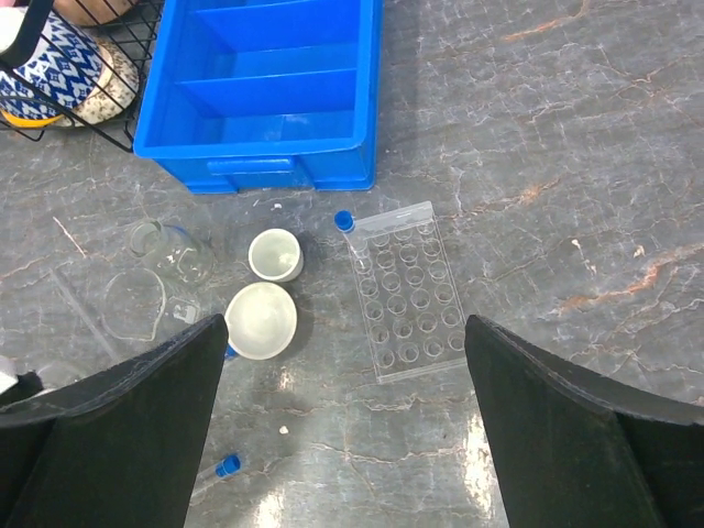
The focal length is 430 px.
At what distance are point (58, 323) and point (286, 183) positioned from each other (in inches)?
10.55

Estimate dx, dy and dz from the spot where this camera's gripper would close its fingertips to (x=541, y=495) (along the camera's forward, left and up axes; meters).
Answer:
(-0.058, -0.043, -0.029)

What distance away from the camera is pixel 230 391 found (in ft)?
1.223

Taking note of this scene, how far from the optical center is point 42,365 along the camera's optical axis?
41.3cm

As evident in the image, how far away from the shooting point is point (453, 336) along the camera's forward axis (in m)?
0.352

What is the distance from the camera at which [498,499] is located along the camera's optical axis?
0.314 m

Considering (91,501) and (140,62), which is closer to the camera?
(91,501)

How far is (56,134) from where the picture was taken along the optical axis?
49.4 cm

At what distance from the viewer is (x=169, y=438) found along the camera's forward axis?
102 mm

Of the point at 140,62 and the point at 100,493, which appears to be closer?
the point at 100,493

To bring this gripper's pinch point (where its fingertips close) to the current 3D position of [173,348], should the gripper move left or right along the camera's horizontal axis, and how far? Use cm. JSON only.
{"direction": "left", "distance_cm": 4.3}

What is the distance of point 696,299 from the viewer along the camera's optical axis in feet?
1.072

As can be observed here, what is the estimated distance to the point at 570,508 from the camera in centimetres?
8.0

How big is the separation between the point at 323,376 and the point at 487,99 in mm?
298

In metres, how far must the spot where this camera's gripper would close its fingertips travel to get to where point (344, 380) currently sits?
0.222

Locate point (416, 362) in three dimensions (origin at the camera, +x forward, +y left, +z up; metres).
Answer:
(0.352, -0.054, -0.080)

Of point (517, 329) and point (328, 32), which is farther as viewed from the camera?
point (328, 32)

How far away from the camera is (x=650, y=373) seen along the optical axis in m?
0.319

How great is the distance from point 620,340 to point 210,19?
473 mm

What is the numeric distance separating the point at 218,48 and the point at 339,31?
13.5 cm

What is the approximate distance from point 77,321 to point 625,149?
534mm

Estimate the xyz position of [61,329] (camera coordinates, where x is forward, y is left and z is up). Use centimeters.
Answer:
(42.1, 28.6, -6.4)

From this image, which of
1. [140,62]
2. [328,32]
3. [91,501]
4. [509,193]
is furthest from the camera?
[140,62]

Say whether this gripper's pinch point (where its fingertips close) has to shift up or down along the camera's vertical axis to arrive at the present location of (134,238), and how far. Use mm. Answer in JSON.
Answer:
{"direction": "up", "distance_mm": 42}

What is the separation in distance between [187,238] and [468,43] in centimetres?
33.3

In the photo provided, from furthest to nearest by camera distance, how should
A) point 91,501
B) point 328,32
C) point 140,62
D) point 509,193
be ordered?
1. point 140,62
2. point 328,32
3. point 509,193
4. point 91,501

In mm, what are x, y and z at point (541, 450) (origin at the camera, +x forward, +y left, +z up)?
(91, -41, -40)
